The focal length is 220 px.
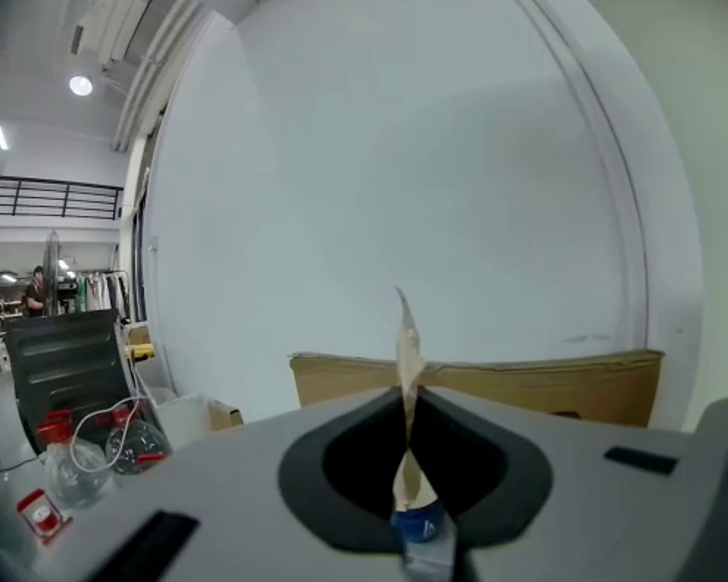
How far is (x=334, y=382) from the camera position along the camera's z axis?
0.410 m

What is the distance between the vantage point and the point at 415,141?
0.303 m

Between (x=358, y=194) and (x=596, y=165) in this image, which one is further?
(x=358, y=194)

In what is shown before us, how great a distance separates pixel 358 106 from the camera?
0.351m

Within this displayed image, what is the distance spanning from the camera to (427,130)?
0.291m

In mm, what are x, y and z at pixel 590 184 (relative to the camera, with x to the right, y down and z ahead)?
(289, -141, 178)

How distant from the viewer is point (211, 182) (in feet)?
2.159

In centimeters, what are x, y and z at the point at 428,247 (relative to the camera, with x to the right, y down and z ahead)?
(9.4, -6.4, 31.0)

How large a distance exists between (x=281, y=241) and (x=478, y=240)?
0.394m

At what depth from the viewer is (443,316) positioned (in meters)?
0.307

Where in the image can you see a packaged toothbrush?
(406, 354)

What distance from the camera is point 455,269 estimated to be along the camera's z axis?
0.292 meters

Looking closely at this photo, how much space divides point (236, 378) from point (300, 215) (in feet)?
1.816

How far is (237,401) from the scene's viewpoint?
67.4cm

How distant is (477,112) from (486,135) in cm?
4.6

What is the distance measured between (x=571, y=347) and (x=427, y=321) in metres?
0.209

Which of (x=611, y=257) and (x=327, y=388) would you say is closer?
(x=611, y=257)

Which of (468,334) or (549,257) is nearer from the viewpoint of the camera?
(549,257)
